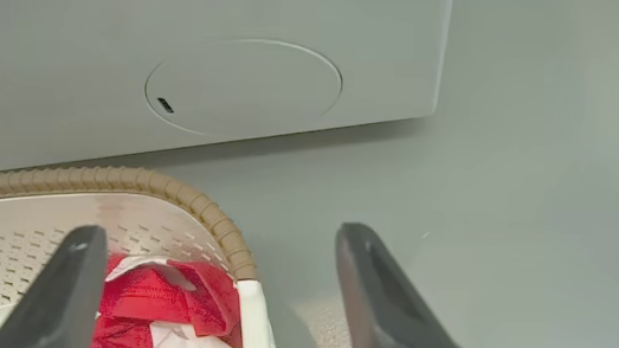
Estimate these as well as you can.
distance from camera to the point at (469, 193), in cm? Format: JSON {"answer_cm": 39.3}
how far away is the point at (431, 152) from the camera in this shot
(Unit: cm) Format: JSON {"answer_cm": 41.1}
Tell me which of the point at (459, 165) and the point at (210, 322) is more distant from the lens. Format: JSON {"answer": "point at (459, 165)"}
